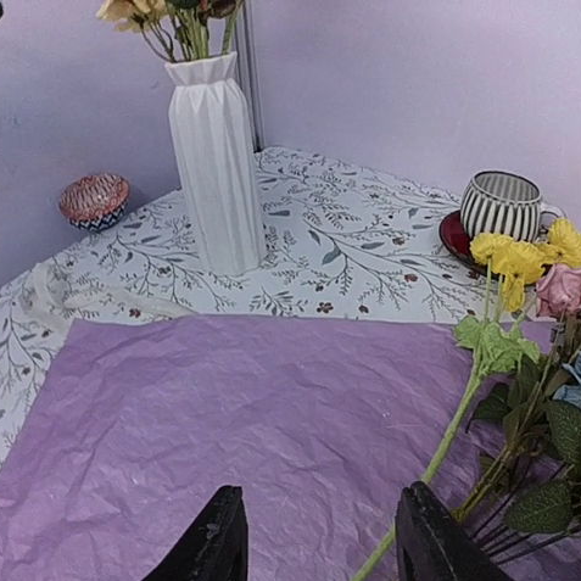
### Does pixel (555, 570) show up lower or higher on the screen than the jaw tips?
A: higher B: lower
B

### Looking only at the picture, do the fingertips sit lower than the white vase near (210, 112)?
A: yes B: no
A

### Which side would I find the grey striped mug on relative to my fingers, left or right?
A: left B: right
B

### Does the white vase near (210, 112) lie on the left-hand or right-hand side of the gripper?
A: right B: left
B

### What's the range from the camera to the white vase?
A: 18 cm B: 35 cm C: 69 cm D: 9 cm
B

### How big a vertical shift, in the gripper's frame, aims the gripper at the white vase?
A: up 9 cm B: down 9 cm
A

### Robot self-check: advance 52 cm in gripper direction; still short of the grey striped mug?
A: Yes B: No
B

